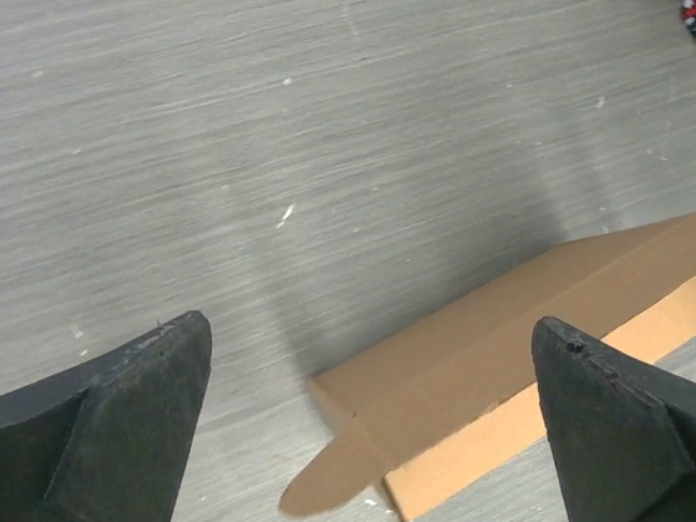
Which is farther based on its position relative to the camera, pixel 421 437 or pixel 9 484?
pixel 421 437

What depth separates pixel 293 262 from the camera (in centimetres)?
46.2

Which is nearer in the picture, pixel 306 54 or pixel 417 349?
pixel 417 349

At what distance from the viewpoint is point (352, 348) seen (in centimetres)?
45.9

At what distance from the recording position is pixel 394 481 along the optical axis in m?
0.27

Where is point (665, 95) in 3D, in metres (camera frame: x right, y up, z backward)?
(0.338, 0.177, -0.551)

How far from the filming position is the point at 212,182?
0.46 metres

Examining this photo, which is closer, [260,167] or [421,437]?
[421,437]

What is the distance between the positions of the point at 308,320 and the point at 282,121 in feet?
0.58

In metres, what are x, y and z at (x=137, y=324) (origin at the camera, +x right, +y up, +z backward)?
(-0.166, -0.050, -0.435)

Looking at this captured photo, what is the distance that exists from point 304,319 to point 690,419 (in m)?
0.39

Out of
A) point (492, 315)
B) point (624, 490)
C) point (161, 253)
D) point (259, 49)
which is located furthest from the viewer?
point (259, 49)

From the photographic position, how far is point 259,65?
482mm

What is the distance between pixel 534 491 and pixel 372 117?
0.36 meters

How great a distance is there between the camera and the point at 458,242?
0.49 meters

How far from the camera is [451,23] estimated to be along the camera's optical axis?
52.0 centimetres

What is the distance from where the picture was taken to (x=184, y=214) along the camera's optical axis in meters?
0.45

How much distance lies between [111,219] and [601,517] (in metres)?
0.43

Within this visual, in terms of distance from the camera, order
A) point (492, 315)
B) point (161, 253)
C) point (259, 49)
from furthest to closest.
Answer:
point (259, 49)
point (161, 253)
point (492, 315)

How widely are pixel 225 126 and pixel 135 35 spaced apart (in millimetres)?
109

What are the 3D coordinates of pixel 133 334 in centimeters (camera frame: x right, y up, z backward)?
(-16.8, -5.8, -43.3)

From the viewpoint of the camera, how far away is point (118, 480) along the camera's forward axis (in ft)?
0.32

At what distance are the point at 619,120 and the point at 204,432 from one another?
0.49 metres
